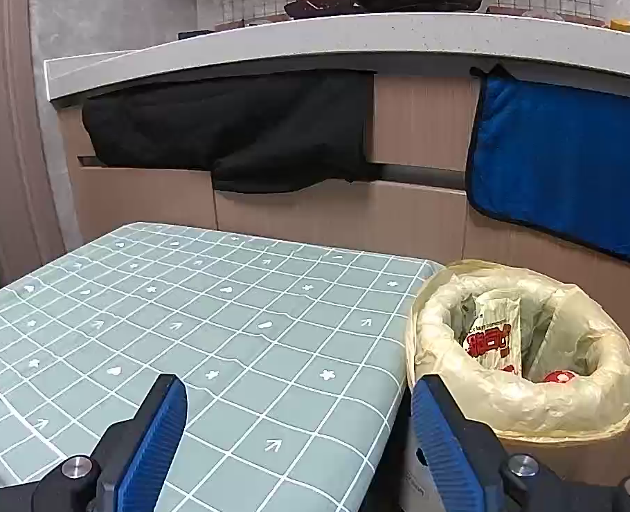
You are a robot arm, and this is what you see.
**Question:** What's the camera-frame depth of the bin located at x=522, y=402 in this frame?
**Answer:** approx. 31.6 centimetres

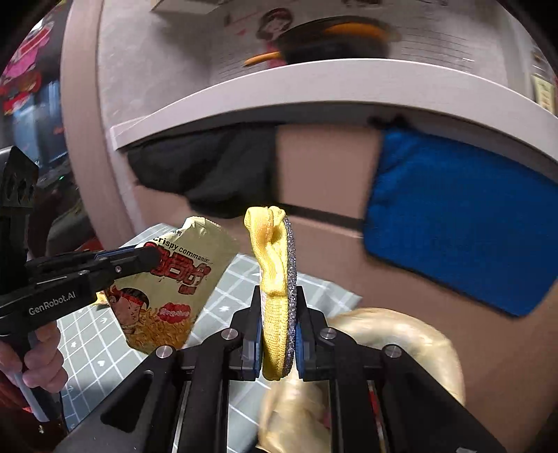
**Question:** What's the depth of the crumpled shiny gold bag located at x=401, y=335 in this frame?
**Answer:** approx. 24.0 centimetres

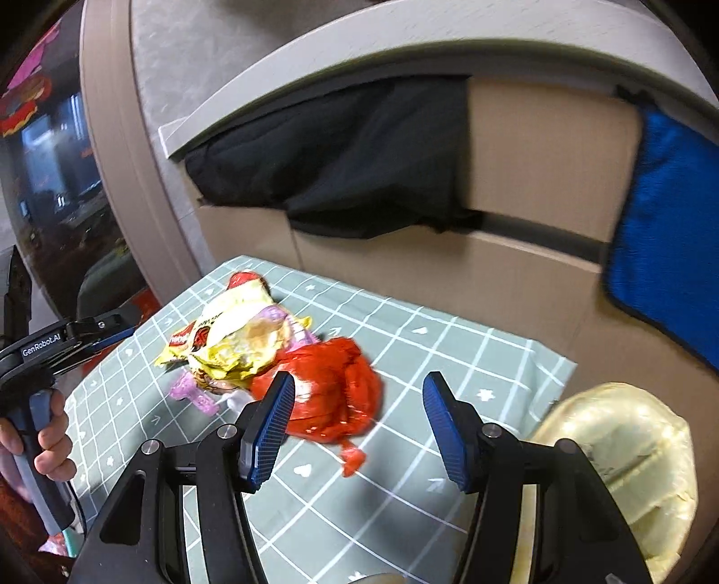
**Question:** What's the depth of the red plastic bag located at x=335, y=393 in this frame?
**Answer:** approx. 20.9 centimetres

